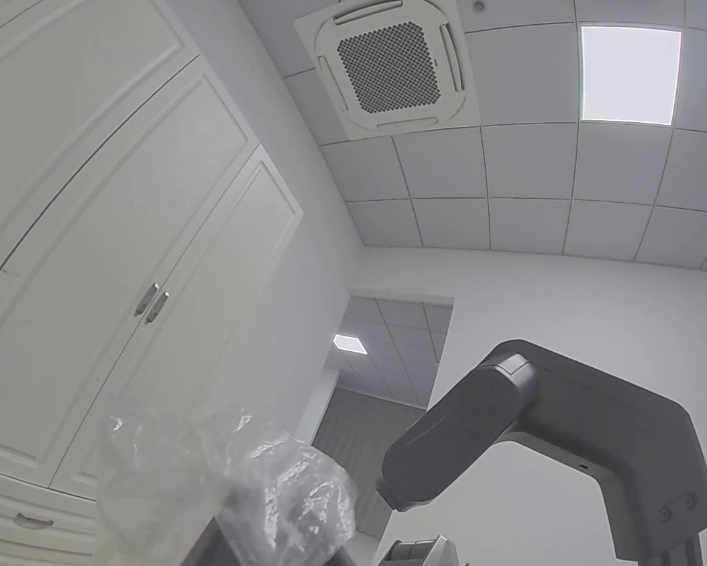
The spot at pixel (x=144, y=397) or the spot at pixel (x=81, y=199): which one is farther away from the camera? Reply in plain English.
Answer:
The spot at pixel (x=144, y=397).
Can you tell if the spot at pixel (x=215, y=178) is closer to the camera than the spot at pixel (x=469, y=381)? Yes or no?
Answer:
no
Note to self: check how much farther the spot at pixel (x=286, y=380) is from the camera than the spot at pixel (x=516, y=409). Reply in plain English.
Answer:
Looks like 2270 millimetres.
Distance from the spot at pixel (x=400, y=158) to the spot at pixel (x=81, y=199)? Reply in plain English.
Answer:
Close to 2195 millimetres.
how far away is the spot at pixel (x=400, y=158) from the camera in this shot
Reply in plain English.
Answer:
The camera is 2501 millimetres from the spot at pixel (x=400, y=158).
